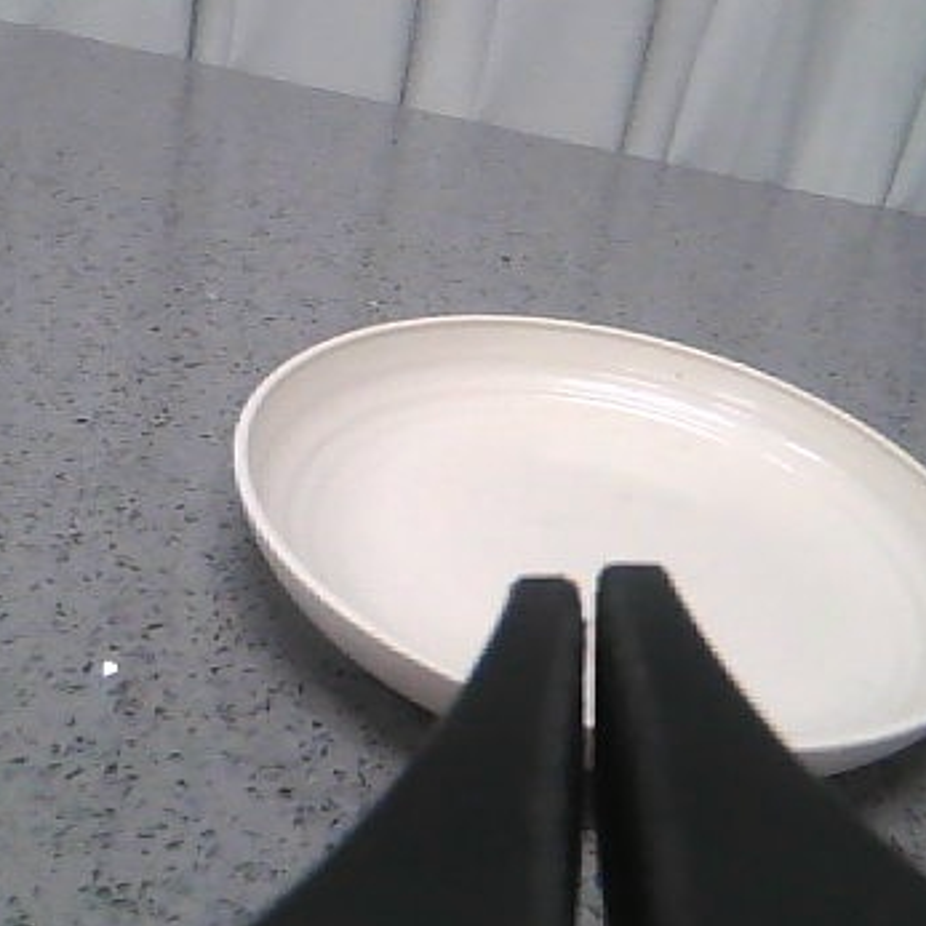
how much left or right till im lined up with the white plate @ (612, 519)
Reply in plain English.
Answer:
To line the gripper up with the white plate @ (612, 519), it needs to move 1.3 cm right.
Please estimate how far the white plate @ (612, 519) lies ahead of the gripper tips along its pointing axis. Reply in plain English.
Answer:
In the pointing direction, the distance still to close between the jaws and the white plate @ (612, 519) is 21.5 cm.
